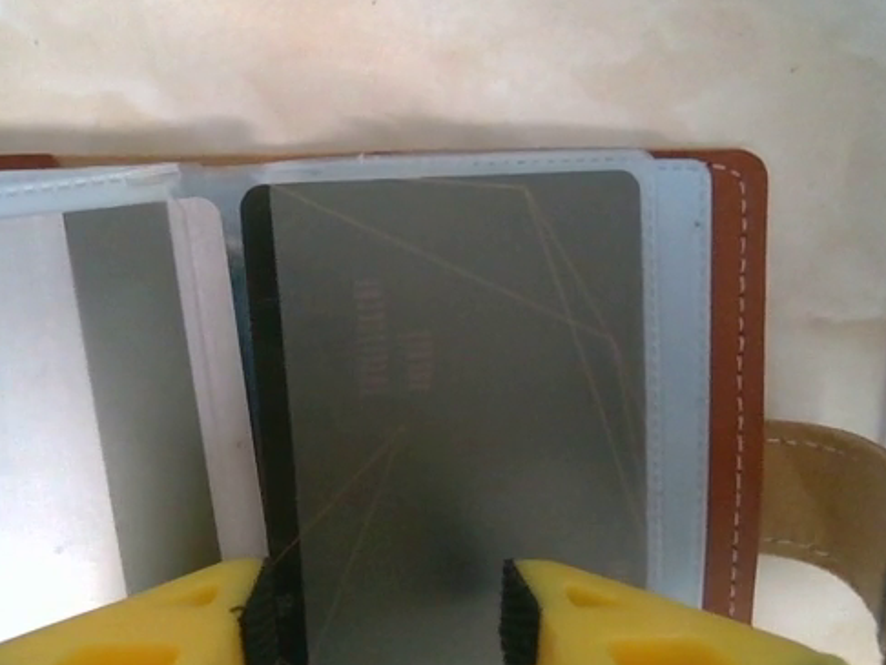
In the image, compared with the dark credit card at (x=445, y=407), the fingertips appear lower.
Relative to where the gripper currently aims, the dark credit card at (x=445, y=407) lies 0.6cm right and 2.1cm up.
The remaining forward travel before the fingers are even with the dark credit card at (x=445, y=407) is 1.2cm.
